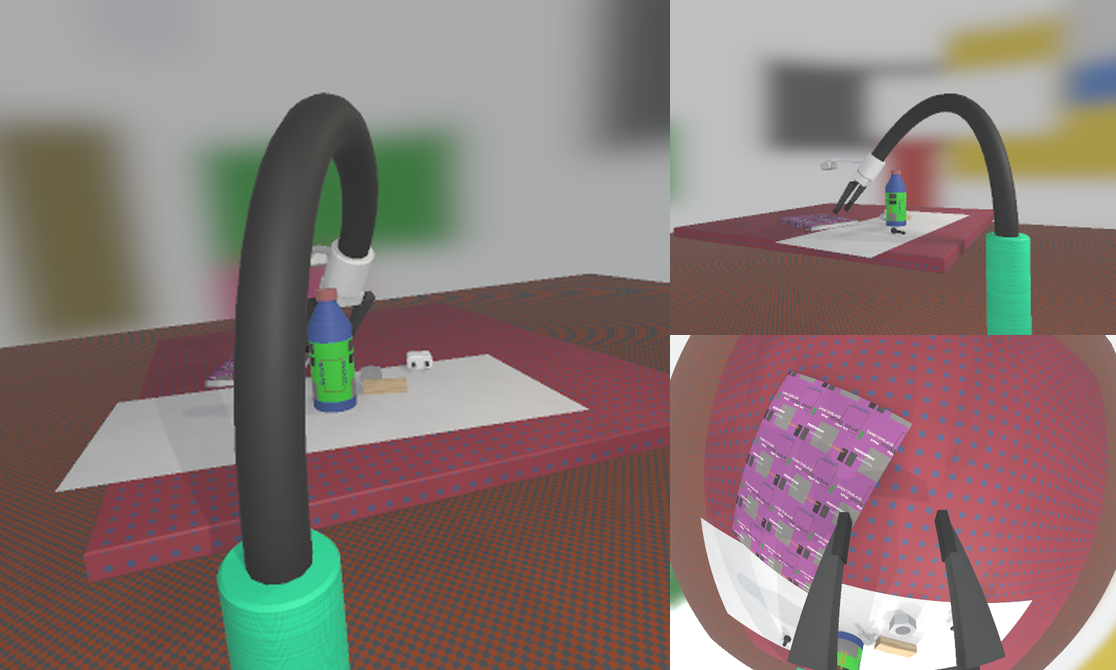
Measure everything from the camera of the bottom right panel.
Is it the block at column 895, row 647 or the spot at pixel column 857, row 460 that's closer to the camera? the spot at pixel column 857, row 460
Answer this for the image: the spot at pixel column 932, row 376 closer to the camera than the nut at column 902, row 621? yes
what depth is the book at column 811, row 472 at 15.5 centimetres
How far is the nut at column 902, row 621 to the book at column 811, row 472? 20.7 centimetres
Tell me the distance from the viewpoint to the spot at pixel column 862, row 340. 13.7 centimetres
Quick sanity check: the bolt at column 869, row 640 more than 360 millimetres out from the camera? no
